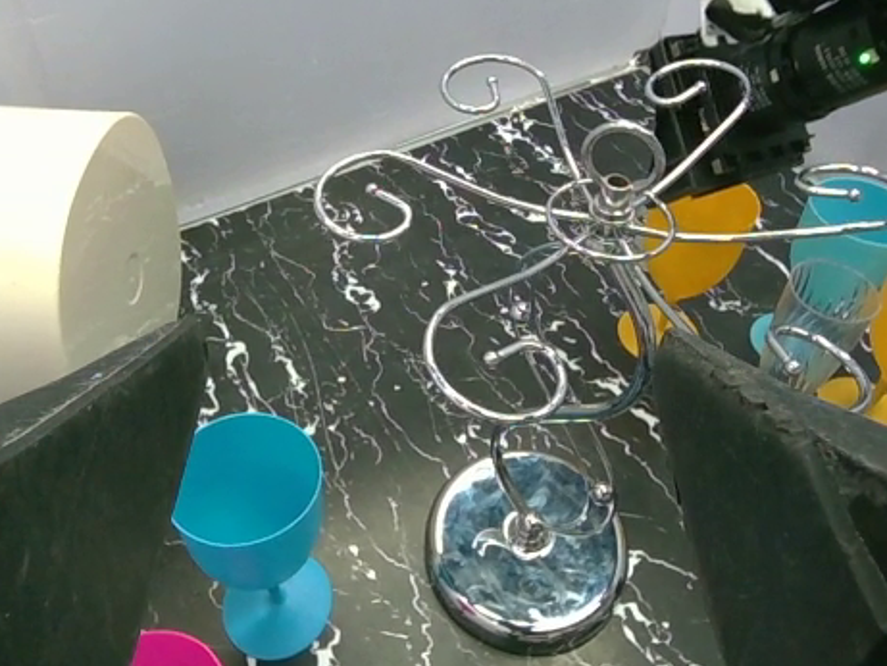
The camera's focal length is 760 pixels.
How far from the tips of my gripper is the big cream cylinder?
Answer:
37.6 cm
